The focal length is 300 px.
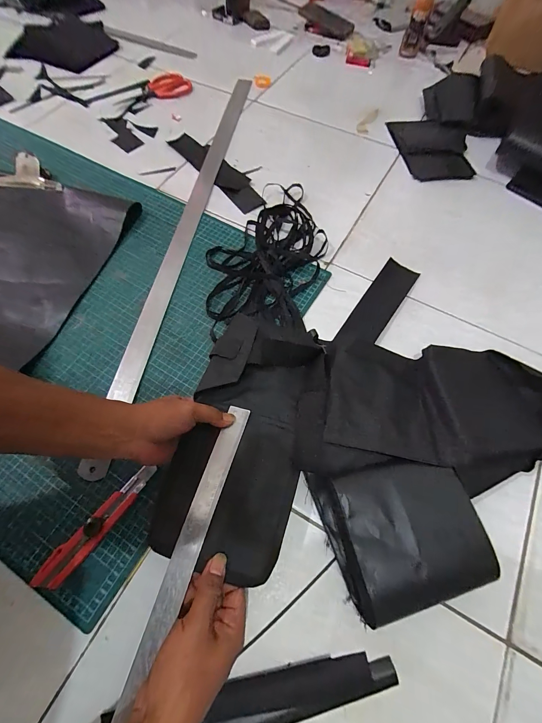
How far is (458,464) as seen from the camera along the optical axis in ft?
1.239

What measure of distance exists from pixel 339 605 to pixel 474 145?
3.270ft

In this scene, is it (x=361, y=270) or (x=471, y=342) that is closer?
(x=471, y=342)

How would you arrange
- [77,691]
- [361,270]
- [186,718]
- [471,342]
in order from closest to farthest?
1. [186,718]
2. [77,691]
3. [471,342]
4. [361,270]

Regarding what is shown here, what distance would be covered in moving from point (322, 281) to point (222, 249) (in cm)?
19.3

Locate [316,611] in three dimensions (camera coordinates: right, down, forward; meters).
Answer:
(0.052, 0.284, 0.337)

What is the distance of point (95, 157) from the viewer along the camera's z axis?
2.199ft

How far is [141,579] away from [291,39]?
1331mm

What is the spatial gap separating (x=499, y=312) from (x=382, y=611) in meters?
0.508

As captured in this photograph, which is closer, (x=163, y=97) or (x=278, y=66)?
(x=163, y=97)

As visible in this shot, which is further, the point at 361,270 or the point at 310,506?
the point at 361,270

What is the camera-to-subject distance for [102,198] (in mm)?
598

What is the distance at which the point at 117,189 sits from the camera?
2.069 feet

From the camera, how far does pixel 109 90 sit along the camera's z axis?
2.627 feet

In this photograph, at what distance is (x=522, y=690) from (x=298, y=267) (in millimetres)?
601

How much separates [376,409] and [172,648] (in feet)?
1.083

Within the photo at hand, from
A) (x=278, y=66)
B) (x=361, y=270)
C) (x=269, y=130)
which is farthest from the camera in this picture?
(x=278, y=66)

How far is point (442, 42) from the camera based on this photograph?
94.3 centimetres

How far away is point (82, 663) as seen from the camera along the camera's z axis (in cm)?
30.8

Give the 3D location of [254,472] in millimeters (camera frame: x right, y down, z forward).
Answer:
(-20, 136, 367)

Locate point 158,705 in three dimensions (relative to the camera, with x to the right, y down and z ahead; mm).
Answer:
(-85, 260, 220)

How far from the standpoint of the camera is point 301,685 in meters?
0.307

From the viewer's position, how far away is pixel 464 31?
94.2 cm
